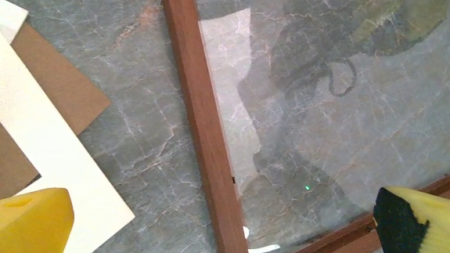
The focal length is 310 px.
Tell me the sideways offset of the brown cardboard backing board located at 1,171 relative to the end effector. Answer in cm. Roughly is fine. Reply in plain English. The lateral move that lines the hand up with the brown cardboard backing board located at 1,171 is 11 cm left.
In the direction the gripper is pointing, how far off is the brown cardboard backing board located at 1,171 in cm? Roughly is fine. Reply in plain English. Along the tool axis, the brown cardboard backing board located at 1,171 sits beyond the tool tip by 5 cm.
